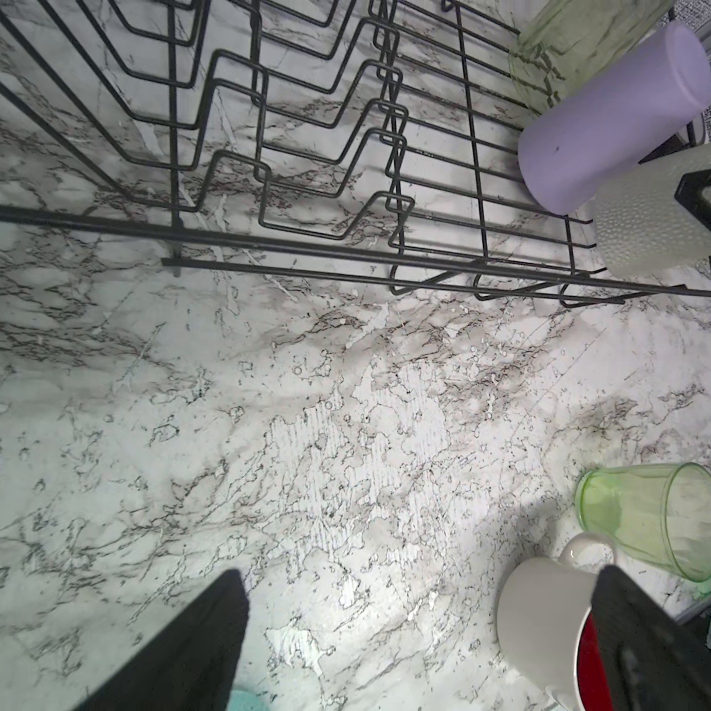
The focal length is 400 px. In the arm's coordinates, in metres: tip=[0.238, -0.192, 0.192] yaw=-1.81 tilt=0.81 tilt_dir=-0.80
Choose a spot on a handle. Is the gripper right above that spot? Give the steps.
Handle: at (583, 539)
Spot straight below the gripper: (271, 499)
Offset right in the picture ~ 0.243 m
Offset up in the picture ~ -0.039 m
Picture right, in the arm's axes = (cos(yaw), sin(yaw)) = (cos(-1.81), sin(-1.81)) = (-0.237, -0.972)
Picture up, in the arm's axes = (-sin(yaw), cos(yaw)) = (0.972, -0.237)
Move = offset right * picture right + offset up * picture up = 0.243 * (-0.237, -0.972) + (-0.039) * (0.972, -0.237) = (-0.095, -0.227) m
Goal = tip + move = (0.238, -0.192) + (-0.095, -0.227) = (0.143, -0.419) m
Length of the move = sqrt((-0.095)**2 + (-0.227)**2) = 0.246 m
Lined up (within 0.02 m)? 0.246 >= 0.02, so no
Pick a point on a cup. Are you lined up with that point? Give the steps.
Cup: at (655, 507)
Spot straight below the gripper: (271, 499)
Offset right in the picture ~ 0.259 m
Offset up in the picture ~ -0.012 m
Picture right, in the arm's axes = (cos(yaw), sin(yaw)) = (cos(-1.81), sin(-1.81)) = (-0.237, -0.972)
Picture up, in the arm's axes = (-sin(yaw), cos(yaw)) = (0.972, -0.237)
Move = offset right * picture right + offset up * picture up = 0.259 * (-0.237, -0.972) + (-0.012) * (0.972, -0.237) = (-0.073, -0.249) m
Goal = tip + move = (0.238, -0.192) + (-0.073, -0.249) = (0.165, -0.441) m
Length of the move = sqrt((-0.073)**2 + (-0.249)**2) = 0.259 m
Lined up (within 0.02 m)? 0.259 >= 0.02, so no
